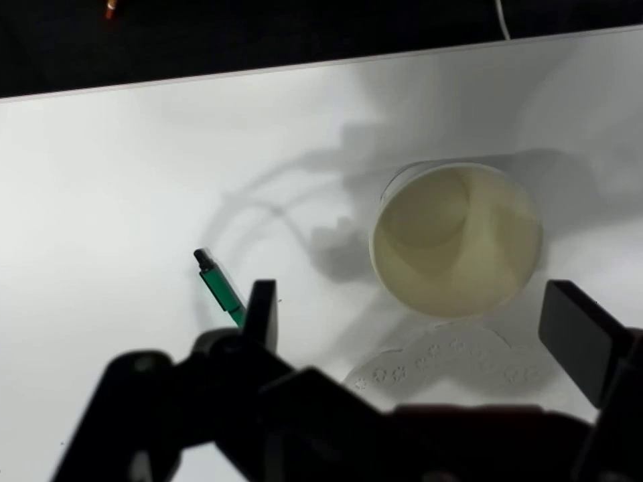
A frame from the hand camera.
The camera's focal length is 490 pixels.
Query: At what distance from the camera does point 633,353 appear?
Result: 0.113 meters.
Query: Is the distance from the camera to point 237,215 smaller than the distance from the camera to point 593,327?
Result: No.
Query: How far away from the viewer does point 2,369 sit?
Result: 0.405 meters.
Query: Guess how far point 566,159 is from the lens.
Result: 0.353 meters.
Query: What's the range from the camera to point 425,117?
Result: 0.343 meters.
Query: What's the distance to point 508,384 from the camera position?
Result: 0.412 meters.
Query: How much is the distance from point 593,327 to point 425,117?
Result: 0.238 meters.
